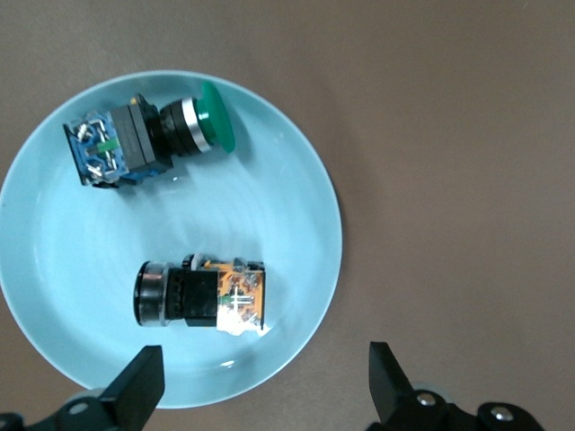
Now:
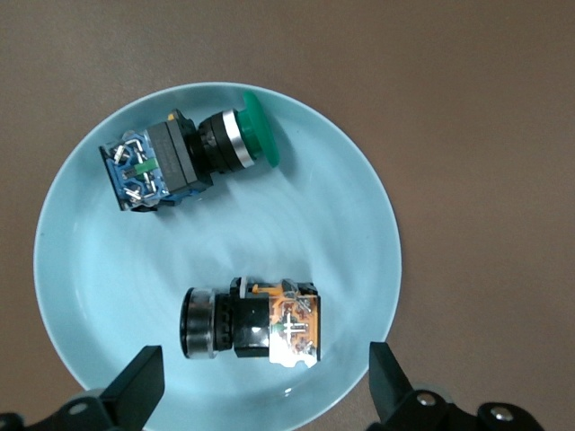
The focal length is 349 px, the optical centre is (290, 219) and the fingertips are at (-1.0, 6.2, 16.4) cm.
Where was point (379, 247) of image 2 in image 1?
[324, 231]
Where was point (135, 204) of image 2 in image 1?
[96, 180]
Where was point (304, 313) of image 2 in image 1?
[250, 287]
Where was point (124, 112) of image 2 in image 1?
[89, 94]
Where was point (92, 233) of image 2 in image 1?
[54, 207]
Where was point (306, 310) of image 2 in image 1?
[252, 284]
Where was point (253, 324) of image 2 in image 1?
[203, 295]
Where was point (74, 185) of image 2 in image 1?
[37, 159]
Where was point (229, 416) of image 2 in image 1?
[181, 383]
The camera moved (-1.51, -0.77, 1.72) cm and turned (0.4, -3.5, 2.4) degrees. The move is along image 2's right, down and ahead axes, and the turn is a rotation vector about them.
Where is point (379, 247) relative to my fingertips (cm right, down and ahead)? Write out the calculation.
Same point in image 1: (324, 231)
Lens distortion: small
With the camera's turn undone = (324, 231) rotated by (-0.4, 3.5, -2.4) degrees = (346, 232)
Disparity in x = 346 − 379 = -33 px
Pixels from centre = 346 − 290 = 56 px
Depth = (focal length × move right − pixels from centre × move ahead) ÷ disparity = (349 × (-1.51) − 56 × 1.72) ÷ (-33) = (-526.99 − 96.32) ÷ (-33) = -623.31 ÷ (-33) = 18.9 cm
Right of the camera = (x − centre x) × depth ÷ focal length = (379 − 290) × 18.9 ÷ 349 = 4.8 cm
Down from the camera = (y − centre y) × depth ÷ focal length = (247 − 219) × 18.9 ÷ 349 = 1.5 cm
Offset = (right, down, depth) − fingertips = (4.8, 1.5, 18.9) − (-1.0, 6.2, 16.4) = (5.8, -4.7, 2.5) cm
Between the fingers? no
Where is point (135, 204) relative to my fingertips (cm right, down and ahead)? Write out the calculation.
Same point in image 1: (96, 180)
Lens distortion: small, but there's too little parallax to triangulate reliably
Depth by eye ≈ 16.5 cm
Right of the camera = (x − centre x) × depth ÷ focal length = (135 − 290) × 16.5 ÷ 349 = -7.3 cm
Down from the camera = (y − centre y) × depth ÷ focal length = (204 − 219) × 16.5 ÷ 349 = -0.7 cm
Offset = (right, down, depth) − fingertips = (-7.3, -0.7, 16.5) − (-1.0, 6.2, 16.4) = (-6.3, -6.9, 0.1) cm
Between the fingers? no
